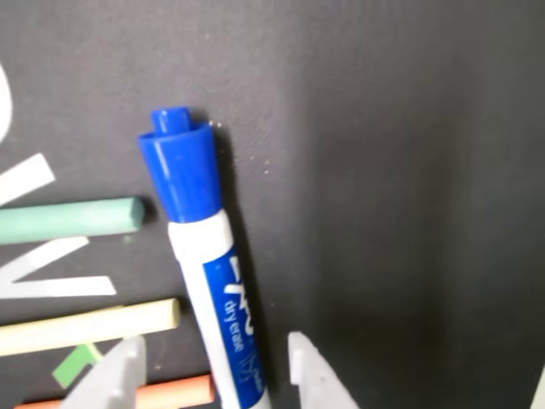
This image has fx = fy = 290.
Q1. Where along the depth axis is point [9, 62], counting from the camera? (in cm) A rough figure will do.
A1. Roughly 7 cm.

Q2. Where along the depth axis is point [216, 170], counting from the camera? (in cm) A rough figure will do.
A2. Roughly 8 cm.

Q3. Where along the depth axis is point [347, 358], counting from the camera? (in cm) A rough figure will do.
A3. Roughly 13 cm.

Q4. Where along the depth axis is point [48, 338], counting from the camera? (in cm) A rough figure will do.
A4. Roughly 10 cm.

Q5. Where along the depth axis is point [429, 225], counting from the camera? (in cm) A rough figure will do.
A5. Roughly 10 cm.

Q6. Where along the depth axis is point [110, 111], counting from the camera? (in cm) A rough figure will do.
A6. Roughly 8 cm.

